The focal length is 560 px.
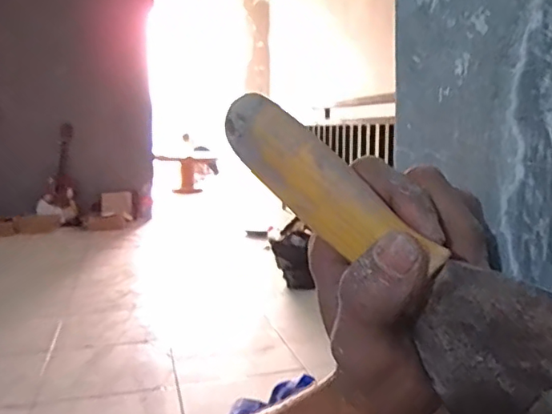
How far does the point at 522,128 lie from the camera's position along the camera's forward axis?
20.7cm

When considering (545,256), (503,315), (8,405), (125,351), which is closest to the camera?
(503,315)

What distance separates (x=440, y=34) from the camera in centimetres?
26.0

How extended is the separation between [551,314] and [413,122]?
14.8 centimetres

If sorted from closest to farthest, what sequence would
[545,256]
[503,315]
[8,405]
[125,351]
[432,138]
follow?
[503,315] < [545,256] < [432,138] < [8,405] < [125,351]

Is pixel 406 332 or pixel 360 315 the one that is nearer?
pixel 360 315

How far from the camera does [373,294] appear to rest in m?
0.182

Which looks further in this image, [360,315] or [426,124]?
[426,124]

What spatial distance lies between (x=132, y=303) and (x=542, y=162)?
262.5 cm

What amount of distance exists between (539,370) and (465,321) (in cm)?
2.6

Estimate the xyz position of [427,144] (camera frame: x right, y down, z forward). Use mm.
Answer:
(76, -32, 275)

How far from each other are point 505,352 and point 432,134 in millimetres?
122

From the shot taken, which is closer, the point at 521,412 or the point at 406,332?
the point at 521,412

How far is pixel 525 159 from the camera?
0.207 meters

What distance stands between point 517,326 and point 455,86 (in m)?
0.121

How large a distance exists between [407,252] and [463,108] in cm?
10.1

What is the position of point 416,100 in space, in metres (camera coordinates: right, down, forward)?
(0.074, -0.056, 0.286)

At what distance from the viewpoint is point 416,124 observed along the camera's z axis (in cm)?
28.8

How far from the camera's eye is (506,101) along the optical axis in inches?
8.44

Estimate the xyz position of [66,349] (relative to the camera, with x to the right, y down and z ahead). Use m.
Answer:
(-0.781, 0.529, 2.140)

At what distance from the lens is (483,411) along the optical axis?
0.662ft

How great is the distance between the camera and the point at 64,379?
70.13 inches

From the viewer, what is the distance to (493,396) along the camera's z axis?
0.195 meters
